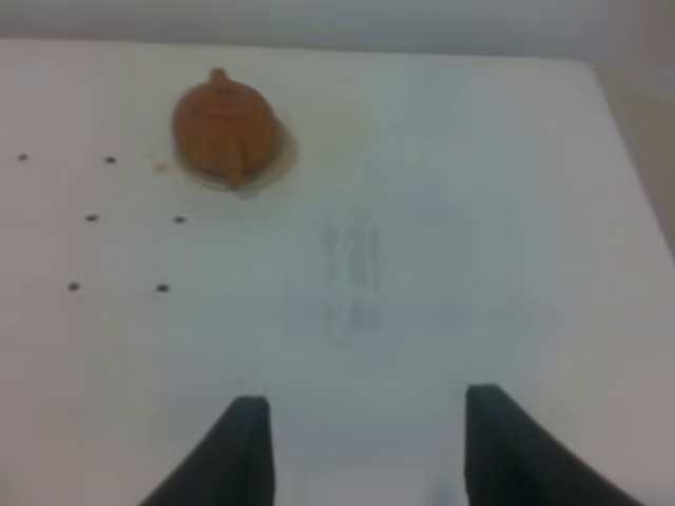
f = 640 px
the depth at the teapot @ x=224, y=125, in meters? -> 0.529 meters
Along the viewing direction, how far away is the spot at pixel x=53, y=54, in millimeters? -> 686 millimeters
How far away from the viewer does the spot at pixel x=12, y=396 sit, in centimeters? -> 40.6 centimeters
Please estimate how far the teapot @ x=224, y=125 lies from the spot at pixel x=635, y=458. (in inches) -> 15.1 inches
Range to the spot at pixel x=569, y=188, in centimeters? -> 56.7 centimeters
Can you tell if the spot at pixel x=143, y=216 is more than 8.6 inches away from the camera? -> Yes
